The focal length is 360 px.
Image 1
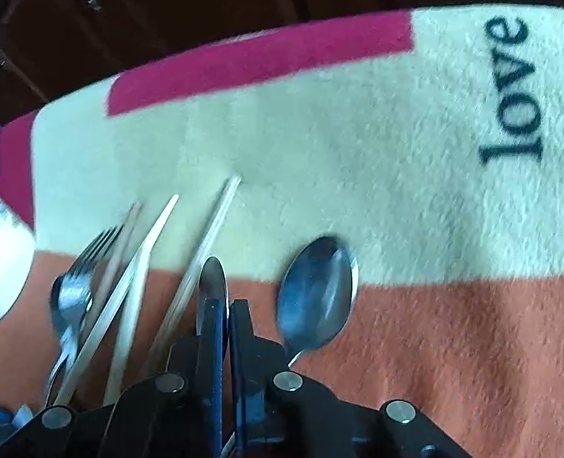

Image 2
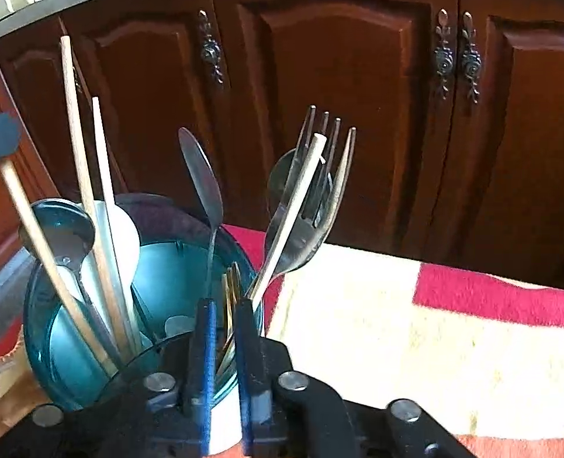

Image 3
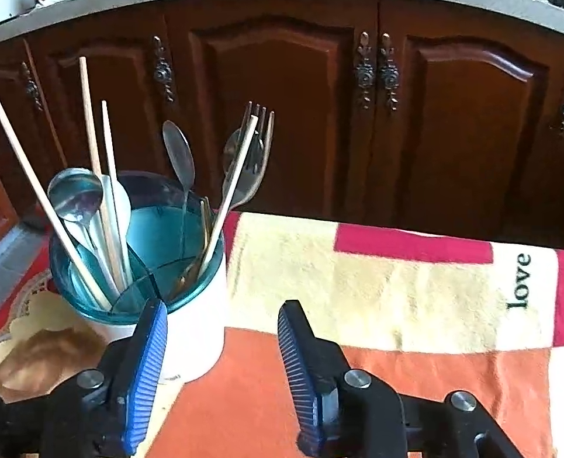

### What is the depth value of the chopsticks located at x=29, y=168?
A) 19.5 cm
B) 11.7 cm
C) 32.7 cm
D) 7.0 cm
A

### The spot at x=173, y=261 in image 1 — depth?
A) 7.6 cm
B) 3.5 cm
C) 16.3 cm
C

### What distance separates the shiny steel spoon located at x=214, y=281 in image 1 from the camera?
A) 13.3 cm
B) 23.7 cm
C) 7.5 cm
A

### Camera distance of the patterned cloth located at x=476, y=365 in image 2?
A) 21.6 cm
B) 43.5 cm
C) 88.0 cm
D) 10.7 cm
A

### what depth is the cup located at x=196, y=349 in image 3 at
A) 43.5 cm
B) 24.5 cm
B

